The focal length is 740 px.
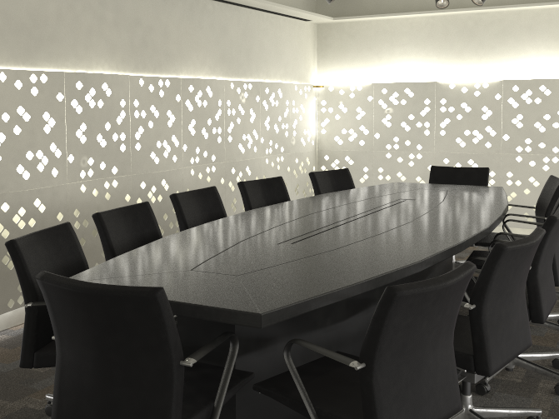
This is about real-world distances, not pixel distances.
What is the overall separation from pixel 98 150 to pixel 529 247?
112 inches

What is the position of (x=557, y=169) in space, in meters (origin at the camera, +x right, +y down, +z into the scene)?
(2.39, -0.35, 6.45)

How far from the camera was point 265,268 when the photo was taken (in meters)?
2.51

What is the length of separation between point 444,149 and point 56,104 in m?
3.88

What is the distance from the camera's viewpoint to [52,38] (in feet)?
13.7

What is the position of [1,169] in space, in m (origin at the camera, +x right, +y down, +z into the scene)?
(-1.46, -0.21, 3.81)

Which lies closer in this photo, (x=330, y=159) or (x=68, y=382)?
(x=68, y=382)

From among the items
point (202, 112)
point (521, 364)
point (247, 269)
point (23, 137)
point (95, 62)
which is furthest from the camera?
point (202, 112)

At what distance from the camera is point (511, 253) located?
245 centimetres

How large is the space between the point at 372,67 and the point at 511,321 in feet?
16.2

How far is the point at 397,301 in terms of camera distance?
1.85 metres

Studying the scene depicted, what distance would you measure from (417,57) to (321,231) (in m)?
4.23

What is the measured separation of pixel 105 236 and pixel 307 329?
1008mm

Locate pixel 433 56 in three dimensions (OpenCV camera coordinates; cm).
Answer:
(144, -144, 693)

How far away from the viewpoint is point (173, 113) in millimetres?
5187

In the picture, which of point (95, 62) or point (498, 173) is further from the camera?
point (498, 173)

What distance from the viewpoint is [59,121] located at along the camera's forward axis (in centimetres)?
418

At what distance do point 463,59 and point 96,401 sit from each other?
560 centimetres

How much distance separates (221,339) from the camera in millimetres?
2055

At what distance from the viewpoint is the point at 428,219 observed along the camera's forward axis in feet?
11.7

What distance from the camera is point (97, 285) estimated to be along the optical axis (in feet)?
6.22

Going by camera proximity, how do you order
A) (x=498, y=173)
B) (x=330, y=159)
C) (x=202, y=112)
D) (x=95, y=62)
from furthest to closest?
(x=330, y=159)
(x=498, y=173)
(x=202, y=112)
(x=95, y=62)

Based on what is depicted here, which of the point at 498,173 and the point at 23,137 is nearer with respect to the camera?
the point at 23,137
